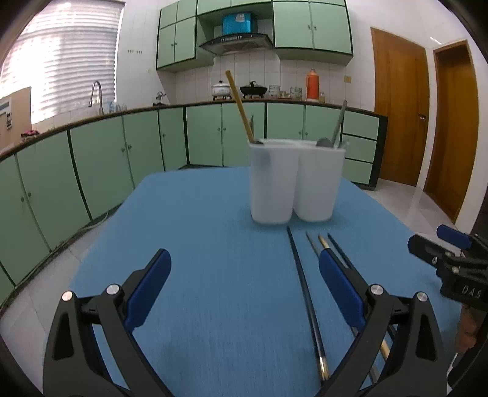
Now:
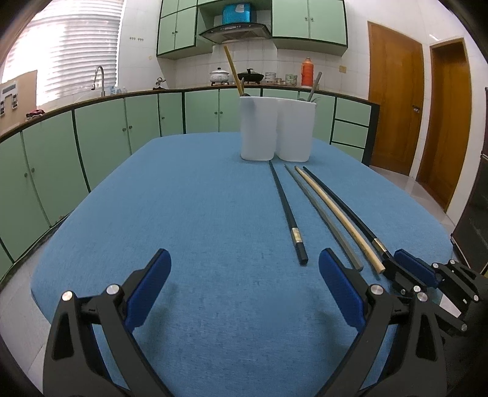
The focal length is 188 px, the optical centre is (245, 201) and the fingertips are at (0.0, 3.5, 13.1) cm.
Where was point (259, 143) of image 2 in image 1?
[274, 201]
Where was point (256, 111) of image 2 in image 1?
[271, 163]
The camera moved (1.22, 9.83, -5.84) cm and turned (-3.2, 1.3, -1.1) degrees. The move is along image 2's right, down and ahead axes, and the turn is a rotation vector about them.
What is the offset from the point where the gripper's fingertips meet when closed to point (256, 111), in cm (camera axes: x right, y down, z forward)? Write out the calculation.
Same point in image 1: (271, 163)
Lens distortion: too large to triangulate
Depth ~ 31.0 cm
Right of the camera ~ 2.0 cm
Down from the camera ~ -16.1 cm
From the fingertips = (right, down, depth) - fingertips = (2.0, -16.1, 31.0) - (0.0, 3.5, 13.1) = (2.0, -19.6, 17.9) cm
Between the fingers? no
